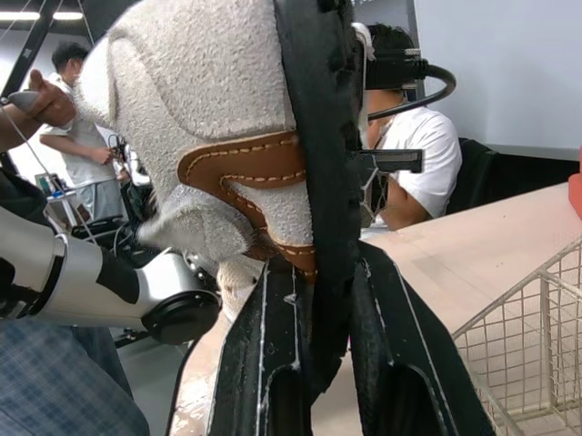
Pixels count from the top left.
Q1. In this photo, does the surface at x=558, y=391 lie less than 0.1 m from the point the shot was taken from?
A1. Nope.

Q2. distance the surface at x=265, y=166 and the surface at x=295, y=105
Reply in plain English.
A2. Around 0.013 m.

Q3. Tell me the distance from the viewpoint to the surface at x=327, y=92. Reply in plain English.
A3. It's about 0.065 m away.

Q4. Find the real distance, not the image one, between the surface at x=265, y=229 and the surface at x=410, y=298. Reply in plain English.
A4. It comes to 0.037 m.

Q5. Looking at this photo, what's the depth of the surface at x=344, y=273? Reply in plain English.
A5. The surface at x=344, y=273 sits about 0.077 m away.

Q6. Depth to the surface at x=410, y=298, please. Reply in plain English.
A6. About 0.069 m.

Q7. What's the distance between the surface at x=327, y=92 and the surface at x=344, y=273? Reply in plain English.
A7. ~0.037 m

